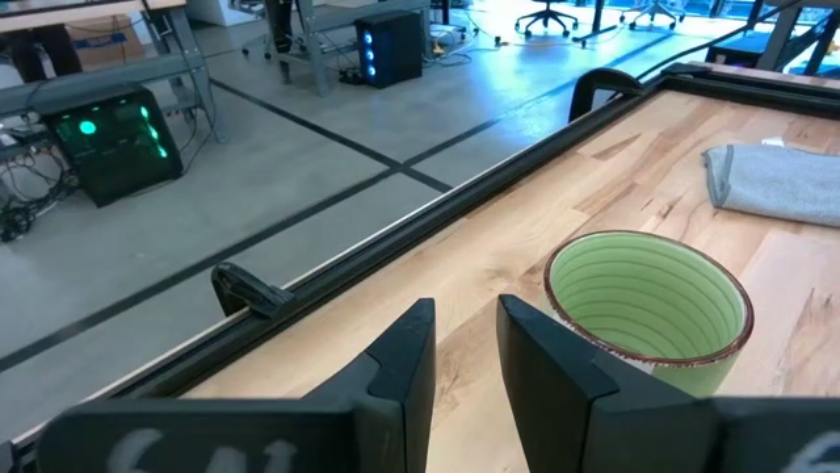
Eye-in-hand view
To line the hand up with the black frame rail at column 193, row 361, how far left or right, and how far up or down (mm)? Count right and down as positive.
[-168, +120]
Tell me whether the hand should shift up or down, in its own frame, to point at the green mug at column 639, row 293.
down
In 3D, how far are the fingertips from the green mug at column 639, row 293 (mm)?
165
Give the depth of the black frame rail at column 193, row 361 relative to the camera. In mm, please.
287
